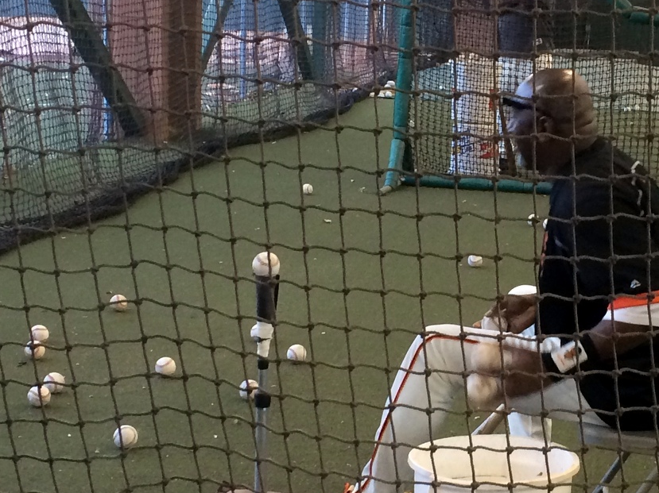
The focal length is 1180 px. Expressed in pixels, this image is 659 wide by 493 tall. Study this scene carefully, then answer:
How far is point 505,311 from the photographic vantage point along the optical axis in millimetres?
2726

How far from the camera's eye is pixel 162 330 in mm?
4328

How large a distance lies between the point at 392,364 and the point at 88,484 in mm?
1265

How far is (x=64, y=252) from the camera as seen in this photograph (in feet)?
18.2

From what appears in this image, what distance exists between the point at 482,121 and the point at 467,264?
1649 mm

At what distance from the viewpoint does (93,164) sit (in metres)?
5.73

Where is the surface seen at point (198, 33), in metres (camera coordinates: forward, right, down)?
(2.05, -0.23, -0.37)

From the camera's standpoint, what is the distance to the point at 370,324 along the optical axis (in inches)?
178

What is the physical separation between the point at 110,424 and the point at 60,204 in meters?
2.92

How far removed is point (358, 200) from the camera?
687 cm

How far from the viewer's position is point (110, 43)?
576cm

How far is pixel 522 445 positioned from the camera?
94.2 inches

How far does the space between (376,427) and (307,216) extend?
9.58ft

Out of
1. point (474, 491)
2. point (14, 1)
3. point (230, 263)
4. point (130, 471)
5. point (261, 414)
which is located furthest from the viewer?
point (14, 1)

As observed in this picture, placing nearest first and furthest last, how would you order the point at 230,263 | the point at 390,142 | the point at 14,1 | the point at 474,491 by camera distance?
the point at 474,491 → the point at 230,263 → the point at 14,1 → the point at 390,142

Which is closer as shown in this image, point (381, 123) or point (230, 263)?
point (230, 263)

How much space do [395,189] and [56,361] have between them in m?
3.15

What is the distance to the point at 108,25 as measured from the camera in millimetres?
2097

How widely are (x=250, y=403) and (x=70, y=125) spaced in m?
3.64

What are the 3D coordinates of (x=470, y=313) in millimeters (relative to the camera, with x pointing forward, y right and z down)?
(4780, 557, 263)

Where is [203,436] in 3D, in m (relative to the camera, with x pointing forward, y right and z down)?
(3.46, -0.37, 0.56)

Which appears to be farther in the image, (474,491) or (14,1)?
(14,1)

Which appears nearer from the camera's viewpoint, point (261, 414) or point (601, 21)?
point (261, 414)
